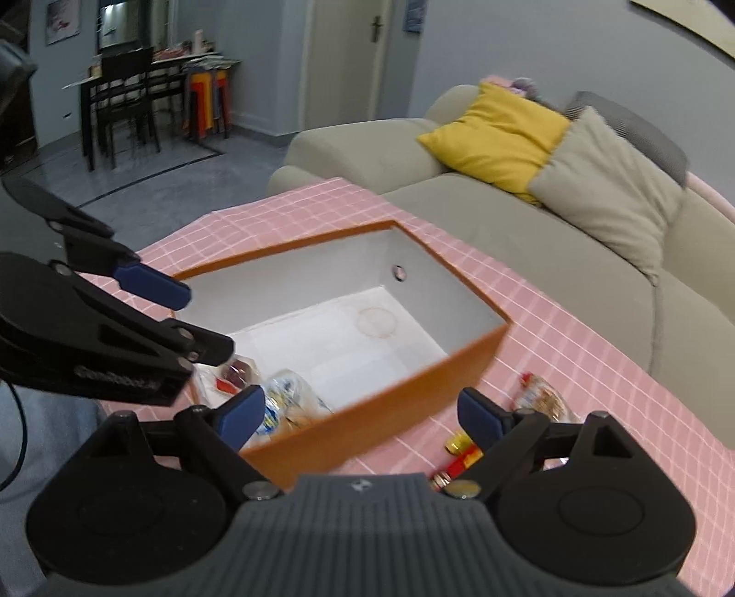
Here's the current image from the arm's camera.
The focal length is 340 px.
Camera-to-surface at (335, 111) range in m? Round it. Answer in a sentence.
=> The z-distance from the camera to the surface at (335, 111) is 2.4 meters.
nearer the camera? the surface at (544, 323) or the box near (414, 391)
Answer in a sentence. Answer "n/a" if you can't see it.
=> Between the surface at (544, 323) and the box near (414, 391), the one that comes first in depth is the box near (414, 391).
